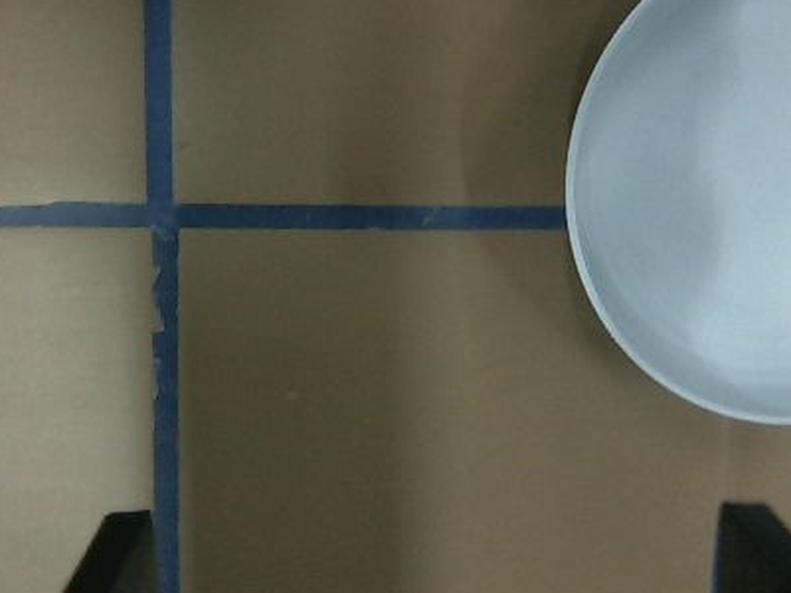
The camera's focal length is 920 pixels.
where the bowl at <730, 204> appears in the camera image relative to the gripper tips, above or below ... above
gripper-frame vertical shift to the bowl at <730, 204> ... up 3 cm
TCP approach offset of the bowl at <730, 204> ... 22 cm
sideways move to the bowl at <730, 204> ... right 14 cm
